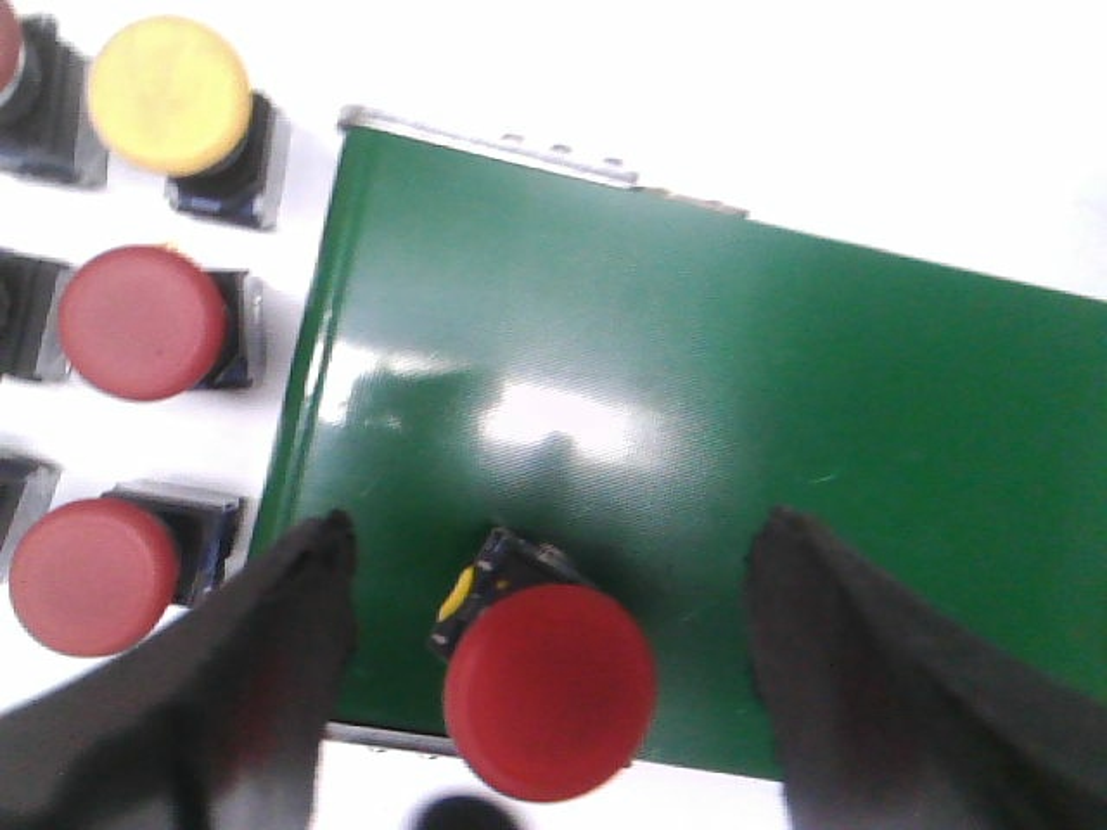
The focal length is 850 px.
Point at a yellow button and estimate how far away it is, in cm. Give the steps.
Location: (170, 102)
Opposite edges: (115, 151), (225, 41)
Size in the image = √((225 − 115)² + (151 − 41)²) = 156 px
True size ≈ 3.7 cm
Distance from the camera = focal length × true size / size in the image = 850 × 3.7 / 156 = 20.2 cm
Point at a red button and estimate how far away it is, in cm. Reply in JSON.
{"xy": [94, 569], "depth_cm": 20.4}
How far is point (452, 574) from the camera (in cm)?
22.0
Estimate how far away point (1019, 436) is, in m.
0.240
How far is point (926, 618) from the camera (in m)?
0.087
